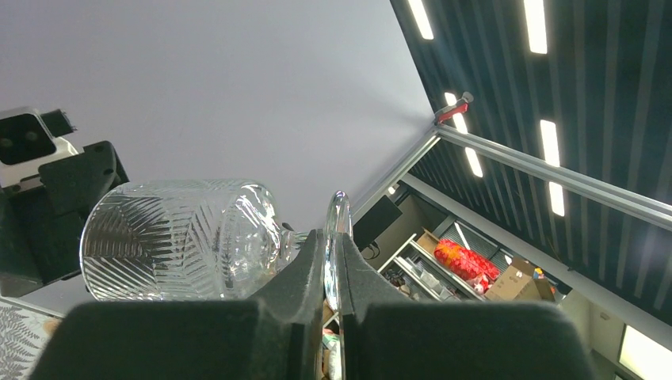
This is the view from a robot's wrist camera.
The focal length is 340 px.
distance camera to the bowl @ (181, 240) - 5.8 inches
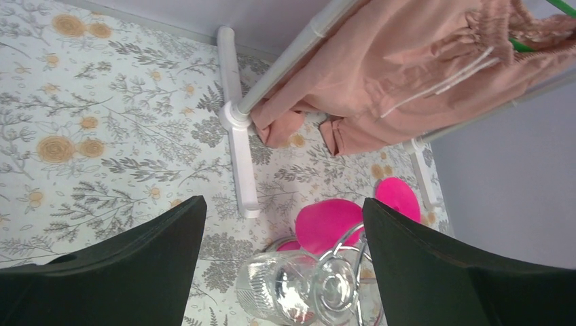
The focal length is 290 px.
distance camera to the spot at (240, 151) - 20.0 inches
